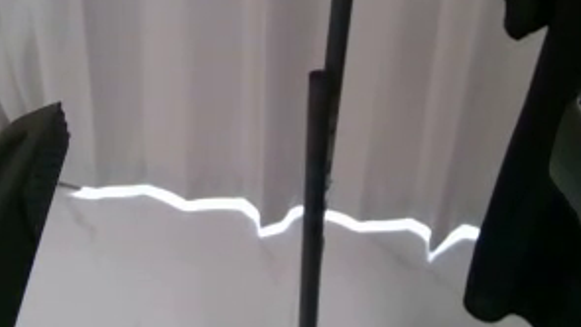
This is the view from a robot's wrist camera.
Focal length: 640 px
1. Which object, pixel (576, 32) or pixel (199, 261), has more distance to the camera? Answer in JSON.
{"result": "pixel (199, 261)"}
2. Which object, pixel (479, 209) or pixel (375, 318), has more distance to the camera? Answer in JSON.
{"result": "pixel (479, 209)"}
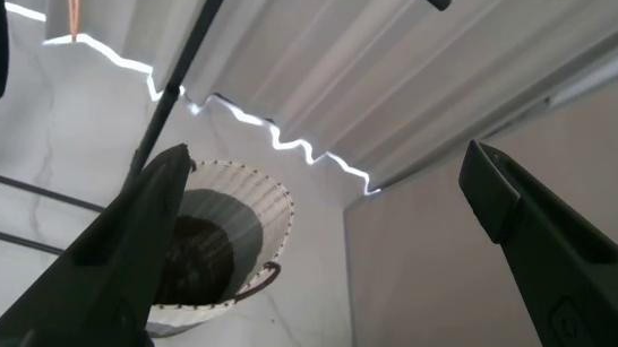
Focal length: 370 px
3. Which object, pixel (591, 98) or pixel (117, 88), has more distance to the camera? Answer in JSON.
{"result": "pixel (117, 88)"}
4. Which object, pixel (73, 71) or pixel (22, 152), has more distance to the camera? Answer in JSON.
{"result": "pixel (73, 71)"}
